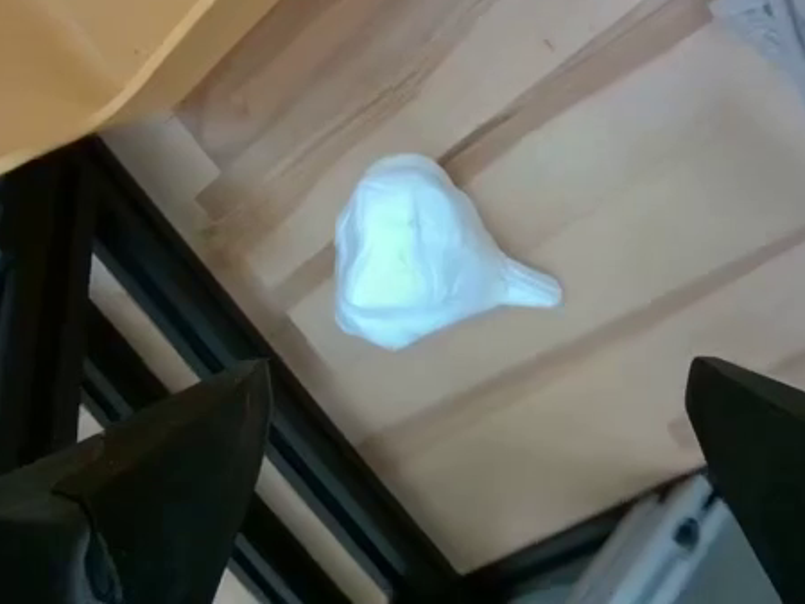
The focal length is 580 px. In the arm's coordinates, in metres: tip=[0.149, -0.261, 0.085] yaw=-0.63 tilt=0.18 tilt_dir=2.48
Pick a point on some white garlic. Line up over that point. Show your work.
White garlic: at (420, 253)
Spot straight below the gripper: (509, 246)
Offset right in the image: about -0.027 m
Offset up in the image: about 0.004 m
Image right, in the arm's axes = (cos(yaw), sin(yaw)) = (cos(-0.63), sin(-0.63)) = (0.808, -0.589)
Image up, in the arm's axes = (-sin(yaw), cos(yaw)) = (0.589, 0.808)
Move = offset right * image right + offset up * image up = -0.027 * (0.808, -0.589) + 0.004 * (0.589, 0.808) = (-0.019, 0.019) m
New position = tip + move = (0.149, -0.261) + (-0.019, 0.019) = (0.130, -0.242) m
Length of the move = sqrt((-0.019)^2 + 0.019^2) = 0.027 m
Lined up before the move (within 0.02 m)? 0.027 >= 0.02, so no
